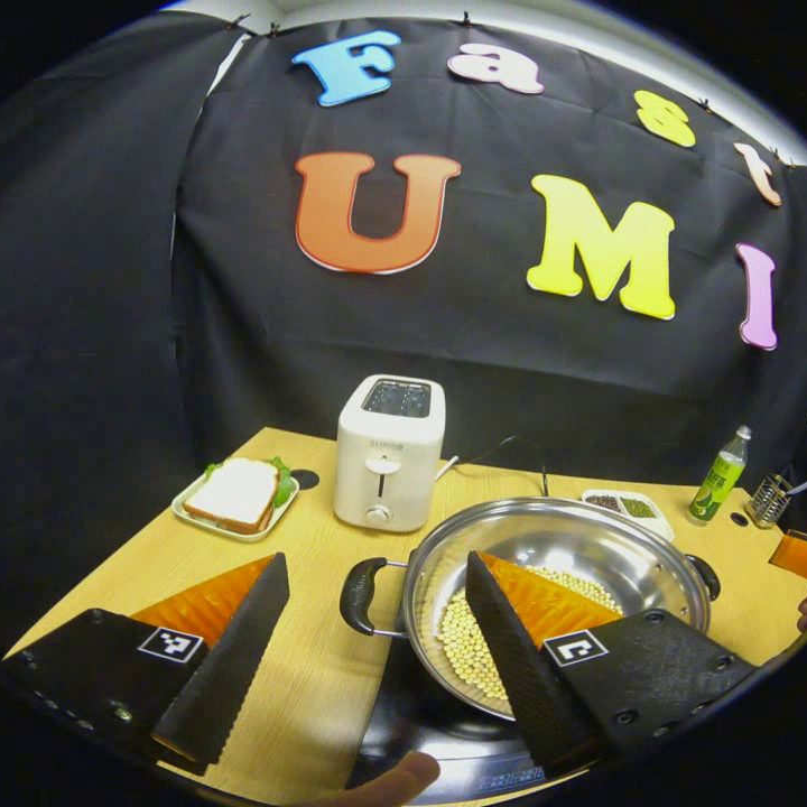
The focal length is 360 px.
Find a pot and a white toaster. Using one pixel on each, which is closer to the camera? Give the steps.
Pot: at (554, 534), depth ≈ 32.8 cm
White toaster: at (395, 410), depth ≈ 42.9 cm
Depths: 32.8 < 42.9
Closer to the camera: pot
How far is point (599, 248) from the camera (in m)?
0.553
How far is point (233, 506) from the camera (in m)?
0.390
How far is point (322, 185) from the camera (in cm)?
56.8
